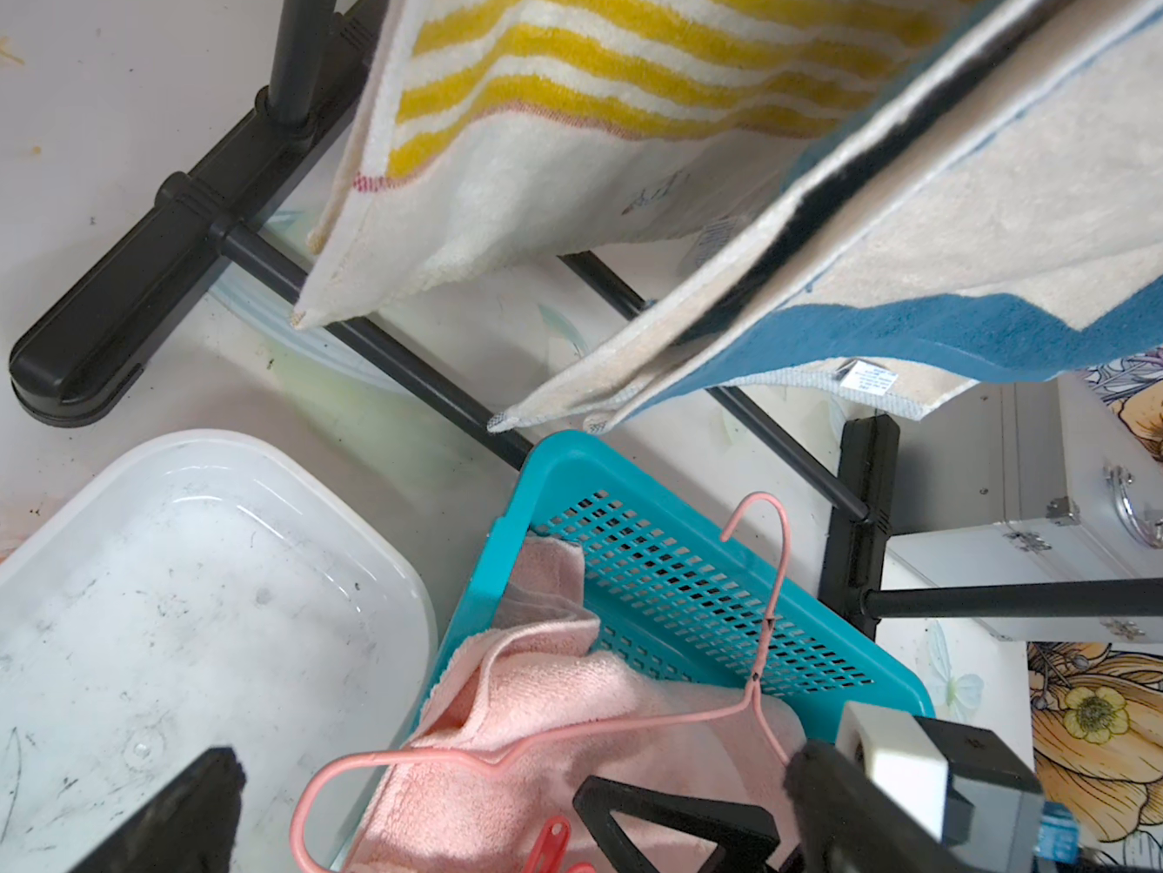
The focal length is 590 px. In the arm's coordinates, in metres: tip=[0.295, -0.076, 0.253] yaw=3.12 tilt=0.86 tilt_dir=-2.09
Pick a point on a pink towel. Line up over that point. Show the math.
Pink towel: at (447, 835)
Going straight down, the gripper lands at: (295, 673)
Gap right in the picture ≈ 0.043 m
Gap up in the picture ≈ -0.049 m
Picture right, in the arm's axes = (cos(yaw), sin(yaw)) = (cos(3.12), sin(3.12)) = (-1.000, 0.022)
Picture up, in the arm's axes = (-sin(yaw), cos(yaw)) = (-0.022, -1.000)
Move = gap right × picture right + gap up × picture up = 0.043 × (-1.000, 0.022) + (-0.049) × (-0.022, -1.000) = (-0.042, 0.050) m
New position = tip + move = (0.295, -0.076) + (-0.042, 0.050) = (0.253, -0.026) m
Distance to move = √((-0.042)² + 0.050²) = 0.065 m
Lined up already (within 0.02 m)? 0.065 ≥ 0.02, so no
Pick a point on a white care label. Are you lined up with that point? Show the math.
White care label: at (865, 378)
Going straight down, the gripper lands at: (295, 673)
Gap right in the picture ≈ 0.313 m
Gap up in the picture ≈ 0.164 m
Picture right, in the arm's axes = (cos(yaw), sin(yaw)) = (cos(3.12), sin(3.12)) = (-1.000, 0.022)
Picture up, in the arm's axes = (-sin(yaw), cos(yaw)) = (-0.022, -1.000)
Move = gap right × picture right + gap up × picture up = 0.313 × (-1.000, 0.022) + 0.164 × (-0.022, -1.000) = (-0.317, -0.157) m
New position = tip + move = (0.295, -0.076) + (-0.317, -0.157) = (-0.022, -0.233) m
Distance to move = √((-0.317)² + (-0.157)²) = 0.354 m
Lined up (within 0.02 m)? 0.354 ≥ 0.02, so no
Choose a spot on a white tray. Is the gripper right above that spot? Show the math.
White tray: at (203, 614)
Going straight down, the gripper lands at: (295, 673)
Gap right in the picture ≈ -0.046 m
Gap up in the picture ≈ 0.028 m
Picture right, in the arm's axes = (cos(yaw), sin(yaw)) = (cos(3.12), sin(3.12)) = (-1.000, 0.022)
Picture up, in the arm's axes = (-sin(yaw), cos(yaw)) = (-0.022, -1.000)
Move = gap right × picture right + gap up × picture up = -0.046 × (-1.000, 0.022) + 0.028 × (-0.022, -1.000) = (0.045, -0.029) m
New position = tip + move = (0.295, -0.076) + (0.045, -0.029) = (0.340, -0.105) m
Distance to move = √(0.045² + (-0.029)²) = 0.054 m
Lined up (within 0.02 m)? 0.054 ≥ 0.02, so no
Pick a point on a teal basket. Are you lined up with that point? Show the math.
Teal basket: at (673, 588)
Going straight down, the gripper lands at: (295, 673)
Gap right in the picture ≈ 0.215 m
Gap up in the picture ≈ 0.042 m
Picture right, in the arm's axes = (cos(yaw), sin(yaw)) = (cos(3.12), sin(3.12)) = (-1.000, 0.022)
Picture up, in the arm's axes = (-sin(yaw), cos(yaw)) = (-0.022, -1.000)
Move = gap right × picture right + gap up × picture up = 0.215 × (-1.000, 0.022) + 0.042 × (-0.022, -1.000) = (-0.216, -0.037) m
New position = tip + move = (0.295, -0.076) + (-0.216, -0.037) = (0.079, -0.113) m
Distance to move = √((-0.216)² + (-0.037)²) = 0.219 m
Lined up (within 0.02 m)? 0.219 ≥ 0.02, so no
